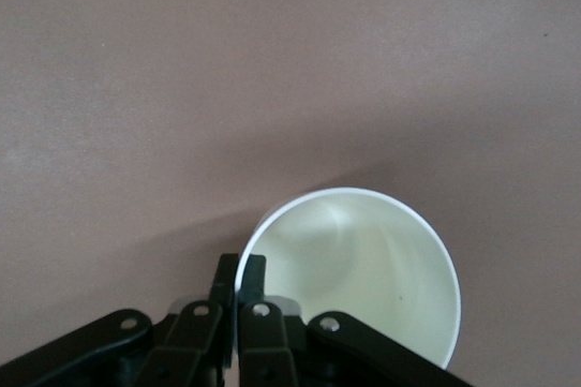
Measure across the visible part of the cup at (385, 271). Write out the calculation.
True size ≈ 7.5 cm
Opposite edges: (255, 228), (460, 297)
Size in the image = √((460 - 255)² + (297 - 228)²) = 216 px
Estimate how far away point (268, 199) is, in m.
0.25
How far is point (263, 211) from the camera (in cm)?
24.9
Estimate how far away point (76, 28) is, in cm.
23.8
